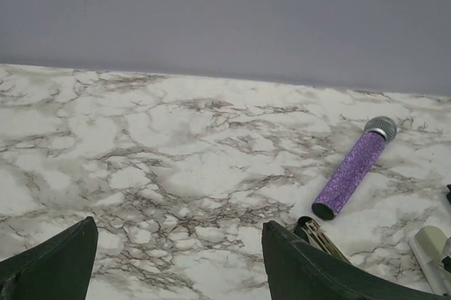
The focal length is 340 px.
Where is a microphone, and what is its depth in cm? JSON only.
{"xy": [381, 129], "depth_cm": 55.4}
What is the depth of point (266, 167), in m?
0.539
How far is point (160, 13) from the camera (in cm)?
56.9
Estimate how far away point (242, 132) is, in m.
0.580
